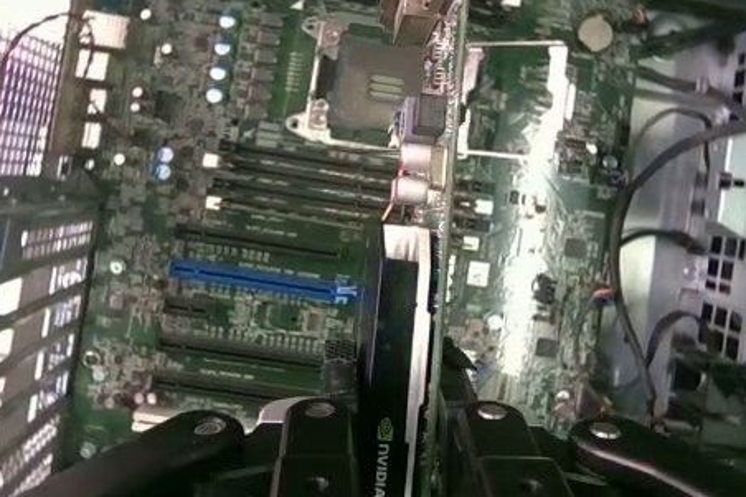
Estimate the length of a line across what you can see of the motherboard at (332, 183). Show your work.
Actual size ≈ 29.2 cm
Edges: (91, 172), (613, 197)
Size in pixels = √((613 - 91)² + (197 - 172)²) = 523 px
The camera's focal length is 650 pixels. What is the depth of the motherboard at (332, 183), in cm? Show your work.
Distance = focal length × actual size / size in pixels = 650 × 29.2 / 523 = 36.3 cm
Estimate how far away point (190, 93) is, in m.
0.358
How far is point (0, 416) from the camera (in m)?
0.270
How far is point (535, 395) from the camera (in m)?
0.365
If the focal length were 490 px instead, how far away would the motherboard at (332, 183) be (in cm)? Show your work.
Distance = focal length × actual size / size in pixels = 490 × 29.2 / 523 = 27.4 cm
